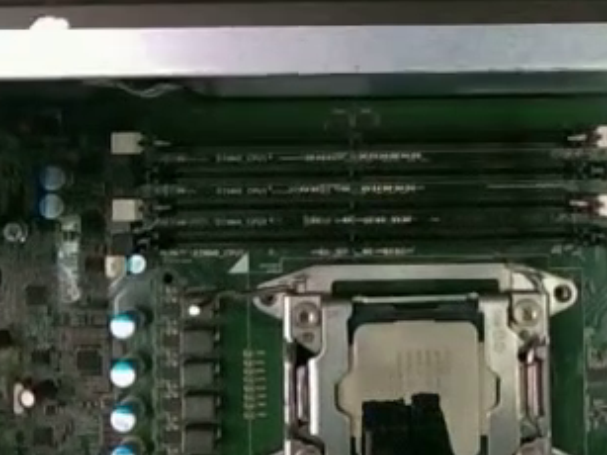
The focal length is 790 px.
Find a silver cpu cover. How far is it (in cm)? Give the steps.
Location: (451, 329)
Opposite edges: (284, 379), (547, 377)
Span in the image = sqrt((547 - 284)**2 + (379 - 377)**2) = 263 px
Physical span ~ 8.2 cm
Distance = focal length * physical span / span in the image = 790 * 8.2 / 263 = 24.6 cm
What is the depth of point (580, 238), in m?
0.25
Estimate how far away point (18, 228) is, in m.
0.25
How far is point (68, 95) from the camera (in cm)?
25.2
